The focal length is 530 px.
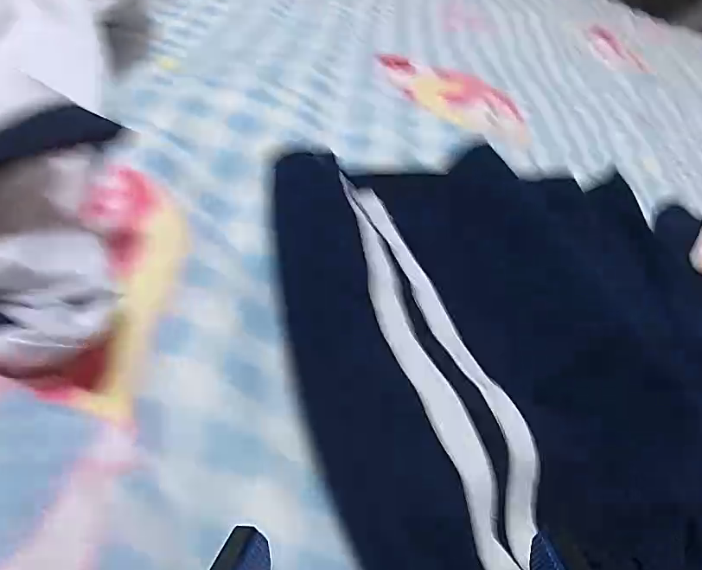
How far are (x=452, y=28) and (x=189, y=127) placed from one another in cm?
39.3

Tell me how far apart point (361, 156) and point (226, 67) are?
10.8 centimetres

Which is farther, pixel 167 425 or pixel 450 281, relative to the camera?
pixel 450 281

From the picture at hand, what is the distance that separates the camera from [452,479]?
0.14 m

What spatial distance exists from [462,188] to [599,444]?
139 mm

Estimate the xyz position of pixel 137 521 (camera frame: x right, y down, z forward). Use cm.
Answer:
(-5.3, 5.4, 11.2)

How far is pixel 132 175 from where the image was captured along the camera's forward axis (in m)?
0.20

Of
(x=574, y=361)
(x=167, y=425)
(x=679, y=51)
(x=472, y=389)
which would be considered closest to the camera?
(x=167, y=425)

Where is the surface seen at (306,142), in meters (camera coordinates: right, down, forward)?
(-0.022, -0.071, 0.256)

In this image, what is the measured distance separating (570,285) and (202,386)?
0.16 m

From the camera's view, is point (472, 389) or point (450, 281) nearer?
point (472, 389)

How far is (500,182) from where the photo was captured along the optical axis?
269mm

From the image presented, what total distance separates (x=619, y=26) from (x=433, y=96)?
834mm

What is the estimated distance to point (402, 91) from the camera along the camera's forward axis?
1.144 ft

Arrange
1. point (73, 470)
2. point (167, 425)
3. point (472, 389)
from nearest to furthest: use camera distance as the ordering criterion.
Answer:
point (73, 470) → point (167, 425) → point (472, 389)

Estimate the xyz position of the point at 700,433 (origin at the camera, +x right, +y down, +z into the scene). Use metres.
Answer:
(0.151, 0.058, 0.188)

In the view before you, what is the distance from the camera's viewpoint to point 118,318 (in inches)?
6.01

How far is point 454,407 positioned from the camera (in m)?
0.16

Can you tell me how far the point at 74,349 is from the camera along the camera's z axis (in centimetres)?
13.5

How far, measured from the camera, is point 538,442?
0.17 metres

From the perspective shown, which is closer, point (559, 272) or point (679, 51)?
point (559, 272)

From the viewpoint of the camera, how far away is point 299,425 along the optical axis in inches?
5.96

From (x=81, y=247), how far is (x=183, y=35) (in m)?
0.27
